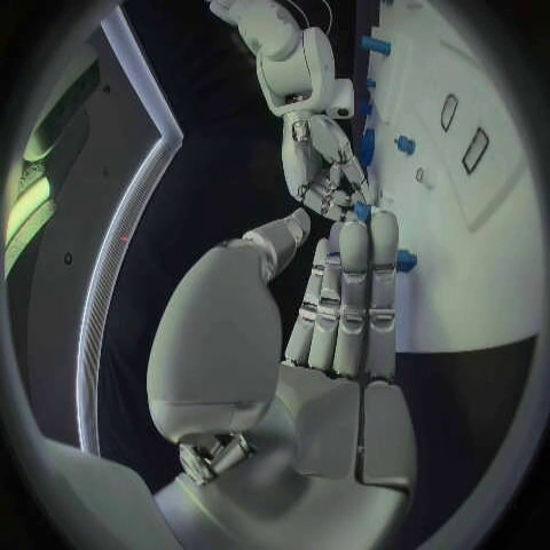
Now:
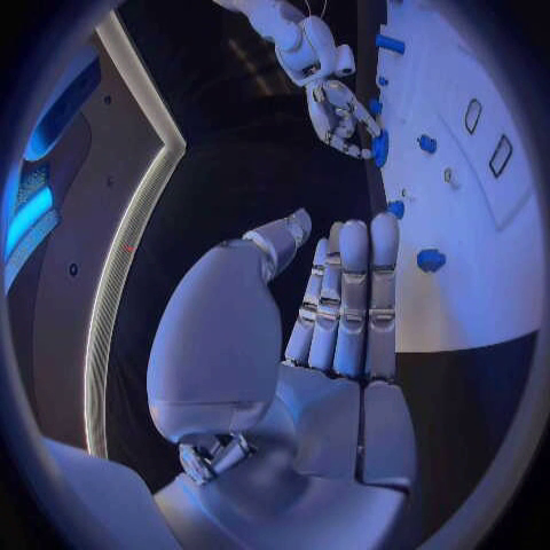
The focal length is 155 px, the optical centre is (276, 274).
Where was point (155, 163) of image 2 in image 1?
[152, 153]
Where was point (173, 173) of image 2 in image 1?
[170, 164]
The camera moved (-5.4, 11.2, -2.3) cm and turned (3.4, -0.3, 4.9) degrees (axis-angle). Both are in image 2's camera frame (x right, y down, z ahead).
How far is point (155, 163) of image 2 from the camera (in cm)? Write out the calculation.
Match in image 1: (152, 153)
Lens distortion: too large to triangulate
Estimated depth ≈ 103.7 cm
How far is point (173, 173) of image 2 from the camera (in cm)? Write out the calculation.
Match in image 1: (170, 164)
Lens distortion: too large to triangulate
Estimated depth ≈ 121.4 cm
